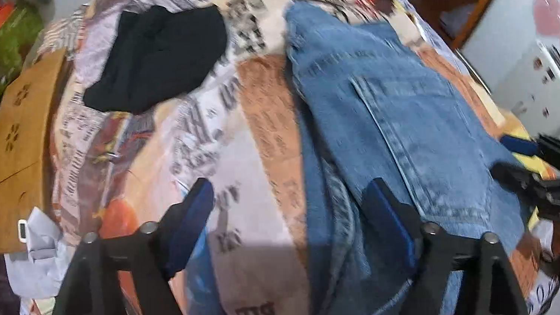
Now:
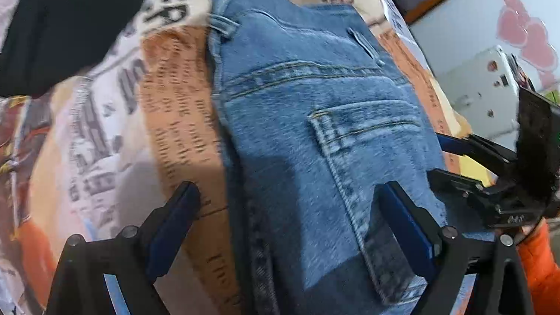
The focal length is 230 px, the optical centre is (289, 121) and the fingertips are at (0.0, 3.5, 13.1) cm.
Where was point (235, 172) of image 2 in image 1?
[307, 131]
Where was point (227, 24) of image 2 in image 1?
[298, 41]
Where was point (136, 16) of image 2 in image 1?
[227, 52]
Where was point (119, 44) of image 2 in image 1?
[217, 69]
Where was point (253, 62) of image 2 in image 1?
[314, 57]
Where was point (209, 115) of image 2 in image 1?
[290, 104]
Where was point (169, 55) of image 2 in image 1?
[257, 74]
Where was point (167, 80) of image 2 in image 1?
[257, 89]
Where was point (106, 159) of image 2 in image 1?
[207, 145]
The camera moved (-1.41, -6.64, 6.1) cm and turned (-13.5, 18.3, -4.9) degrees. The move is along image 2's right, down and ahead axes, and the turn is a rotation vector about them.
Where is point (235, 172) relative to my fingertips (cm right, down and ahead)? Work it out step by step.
Same point in image 1: (307, 131)
Lens distortion: small
With the camera's turn undone = (307, 131) rotated by (13.5, -18.3, 4.9) degrees = (233, 74)
Disparity in y = 74 - 172 = -98 px
Pixels from centre = 74 - 121 = -47 px
Depth = (focal length × move down - pixels from centre × move ahead) / disparity = (230 × (-6.64) - (-47) × 6.1) / (-98) = (-1527.2 - (-286.7)) / (-98) = -1240.5 / (-98) = 12.7 cm
Right of the camera = (x - centre x) × depth / focal length = (235 - 289) × 12.7 / 230 = -3.0 cm
Down from the camera = (y - centre y) × depth / focal length = (172 - 121) × 12.7 / 230 = 2.8 cm
Offset = (right, down, depth) - fingertips = (-3.0, 2.8, 12.7) - (0.0, 3.5, 13.1) = (-3.0, -0.7, -0.4) cm
If I closed now, would that point be between the fingertips? maybe
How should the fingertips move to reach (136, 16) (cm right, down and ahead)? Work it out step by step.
Same point in image 1: (227, 52)
Lens distortion: too large to triangulate
Depth by eye ≈ 16.0 cm
Right of the camera ≈ -14.0 cm
Down from the camera ≈ -9.6 cm
Offset = (right, down, depth) - fingertips = (-14.0, -9.6, 16.0) - (0.0, 3.5, 13.1) = (-14.0, -13.1, 2.9) cm
If I closed now, would that point be between the fingertips? no
